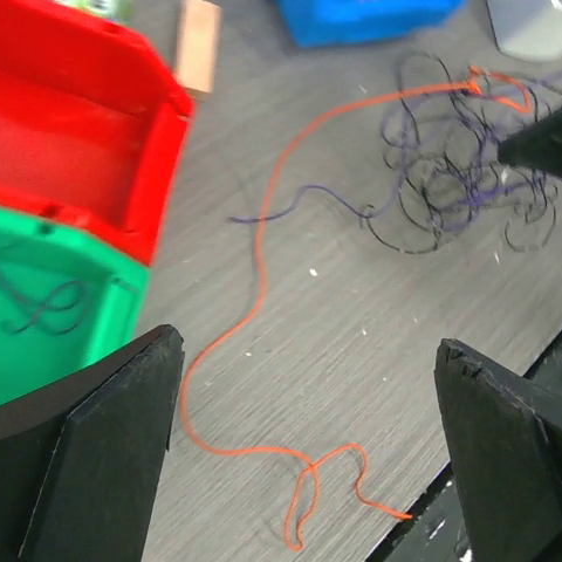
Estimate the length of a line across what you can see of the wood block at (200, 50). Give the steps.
Physical span ~ 2.8 cm
Edge pixels: (177, 47), (216, 52)
Span in pixels = sqrt((216 - 177)**2 + (52 - 47)**2) = 39 px
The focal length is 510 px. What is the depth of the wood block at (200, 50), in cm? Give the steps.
Distance = focal length * physical span / span in pixels = 510 * 2.8 / 39 = 36.6 cm
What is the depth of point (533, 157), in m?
0.326
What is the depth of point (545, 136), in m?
0.316
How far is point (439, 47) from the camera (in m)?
0.488
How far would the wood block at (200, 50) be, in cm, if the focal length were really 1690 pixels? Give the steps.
Distance = focal length * physical span / span in pixels = 1690 * 2.8 / 39 = 121.3 cm
